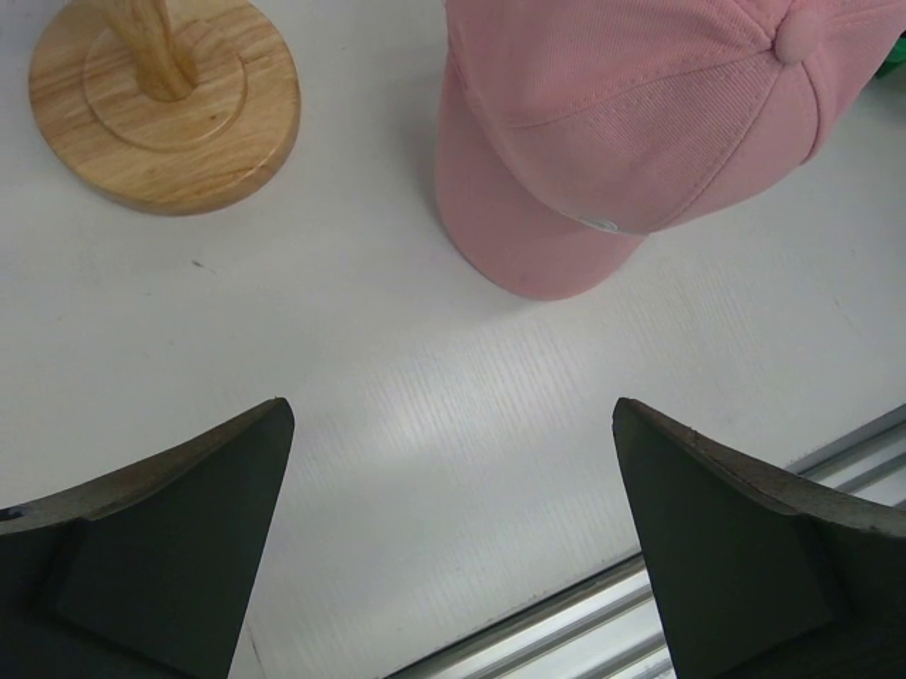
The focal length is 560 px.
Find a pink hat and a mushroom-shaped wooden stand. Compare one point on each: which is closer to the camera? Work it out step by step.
Pink hat: at (622, 128), depth: about 19.4 cm
Mushroom-shaped wooden stand: at (163, 106), depth: about 32.5 cm
Depths: 19.4 < 32.5
Closer: pink hat
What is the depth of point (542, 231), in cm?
30.1
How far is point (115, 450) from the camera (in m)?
0.316
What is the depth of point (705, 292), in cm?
39.7
